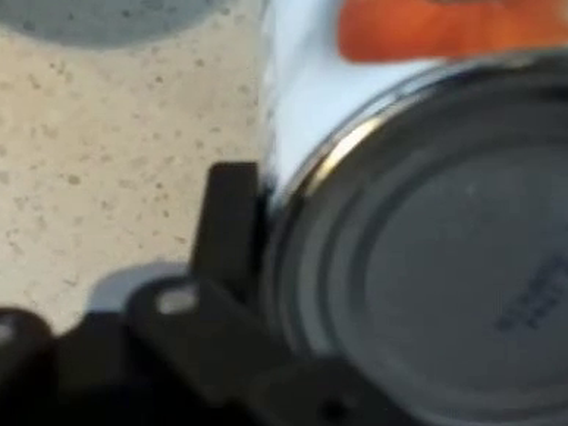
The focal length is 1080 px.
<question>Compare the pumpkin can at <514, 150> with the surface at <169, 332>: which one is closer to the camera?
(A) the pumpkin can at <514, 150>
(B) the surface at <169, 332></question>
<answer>(B)</answer>
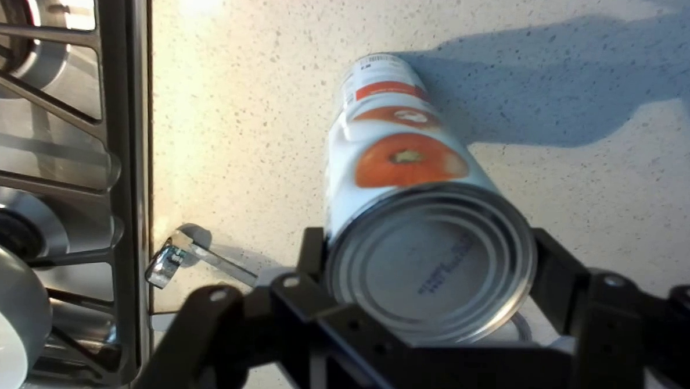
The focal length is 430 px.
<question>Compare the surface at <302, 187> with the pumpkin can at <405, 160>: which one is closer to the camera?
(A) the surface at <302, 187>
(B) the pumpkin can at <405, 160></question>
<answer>(B)</answer>
